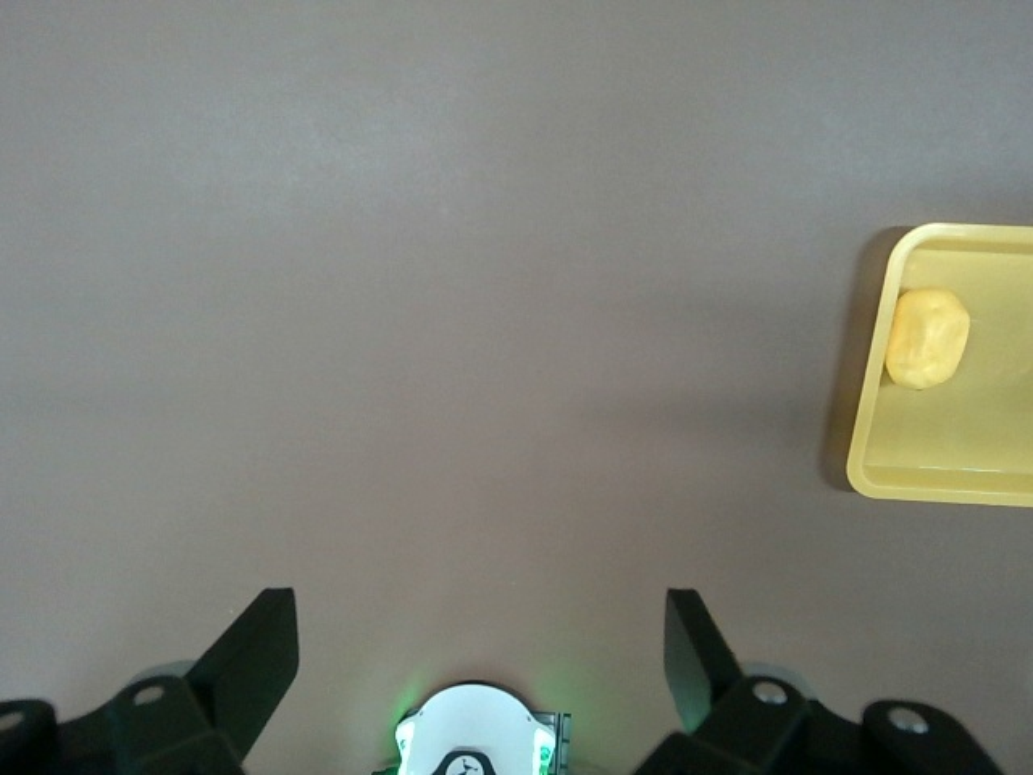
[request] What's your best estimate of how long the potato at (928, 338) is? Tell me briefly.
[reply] At its longest, the potato at (928, 338) measures roughly 90 mm.
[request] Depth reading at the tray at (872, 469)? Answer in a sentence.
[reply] The camera's distance to the tray at (872, 469) comes out to 611 mm.
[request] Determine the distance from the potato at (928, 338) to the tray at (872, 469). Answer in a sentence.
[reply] Measured in 3D, the distance from the potato at (928, 338) to the tray at (872, 469) is 143 mm.
